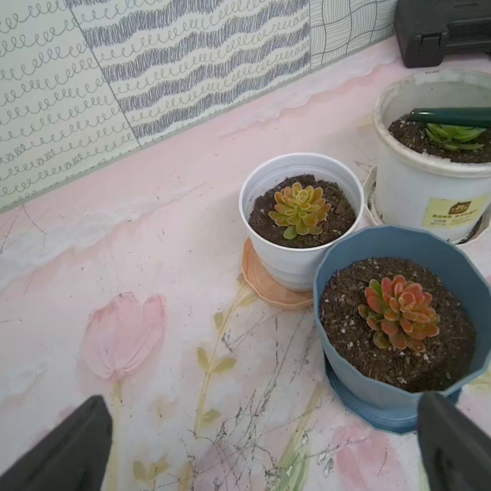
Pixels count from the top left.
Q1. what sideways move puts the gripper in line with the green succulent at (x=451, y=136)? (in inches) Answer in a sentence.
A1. I need to move sideways to line up with the green succulent at (x=451, y=136), and the move is 8.2 inches to the right.

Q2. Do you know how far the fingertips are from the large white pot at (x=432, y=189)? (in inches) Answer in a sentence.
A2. The distance separating the large white pot at (x=432, y=189) from the fingertips is 12.3 inches.

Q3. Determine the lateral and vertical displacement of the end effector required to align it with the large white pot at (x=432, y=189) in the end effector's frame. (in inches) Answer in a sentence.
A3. In gripper coordinates, pointing the fingers straight at the large white pot at (x=432, y=189) calls for a shift of 6.9 inches to the right and 1.2 inches down.

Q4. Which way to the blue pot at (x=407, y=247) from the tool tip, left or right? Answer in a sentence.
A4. The blue pot at (x=407, y=247) lies to the gripper's right.

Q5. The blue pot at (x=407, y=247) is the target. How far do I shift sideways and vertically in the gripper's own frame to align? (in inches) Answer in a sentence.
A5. The alignment correction needed for the blue pot at (x=407, y=247) in the end effector's frame is 5.3 inches to the right and 2.5 inches down.

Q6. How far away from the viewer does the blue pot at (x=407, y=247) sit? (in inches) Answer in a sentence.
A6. The camera is separated from the blue pot at (x=407, y=247) by 11.9 inches.

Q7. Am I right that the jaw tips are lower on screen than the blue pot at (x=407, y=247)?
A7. Yes.

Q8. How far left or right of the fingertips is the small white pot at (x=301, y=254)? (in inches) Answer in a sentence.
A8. The lateral move that lines the hand up with the small white pot at (x=301, y=254) is 1.4 inches to the right.

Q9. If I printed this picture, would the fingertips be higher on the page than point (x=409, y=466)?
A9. Yes.

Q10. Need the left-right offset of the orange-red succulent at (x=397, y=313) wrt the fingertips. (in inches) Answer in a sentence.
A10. Lining my fingers up with the orange-red succulent at (x=397, y=313) takes a sideways move of 4.2 inches to the right.

